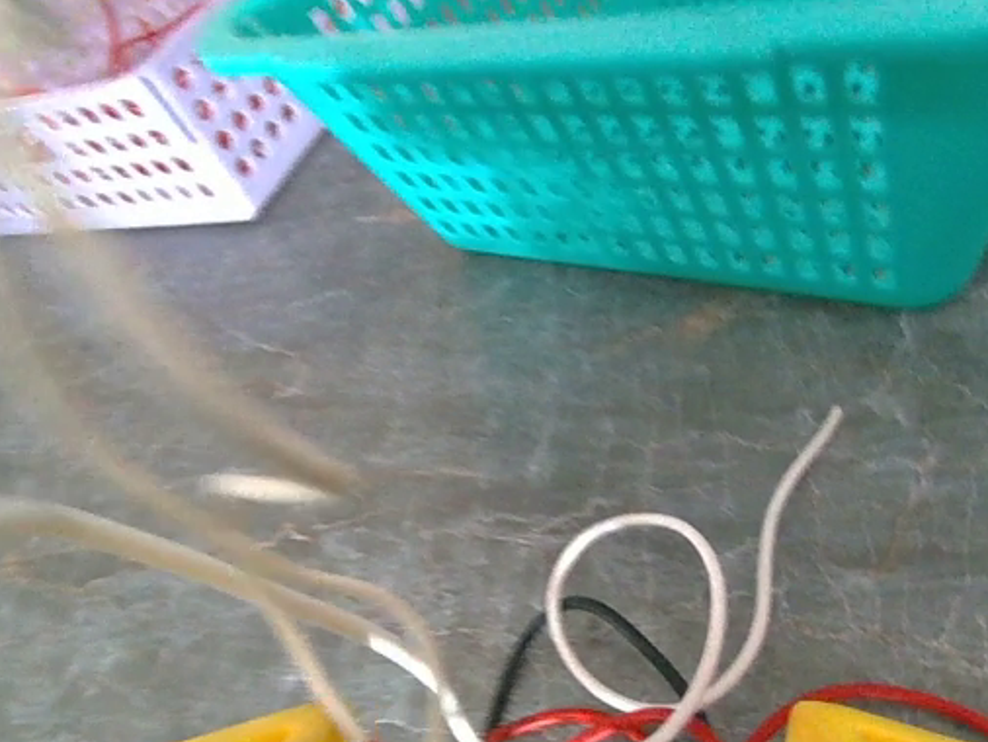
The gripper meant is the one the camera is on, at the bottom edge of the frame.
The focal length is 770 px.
- Relative to the gripper's current aim, how far over and up or down is the teal basket at (793, 141)? Measure in cm. Leave out the unit. Count left and down as positive.
= [-5.0, -6.1]
- Fingertips: closer than 23 centimeters to the white basket at (164, 145)? Reply YES or NO.
= NO
- How far does the hand have to reach forward to get level with the teal basket at (793, 141)? Measure in cm. Leave out the unit.
= 11.5
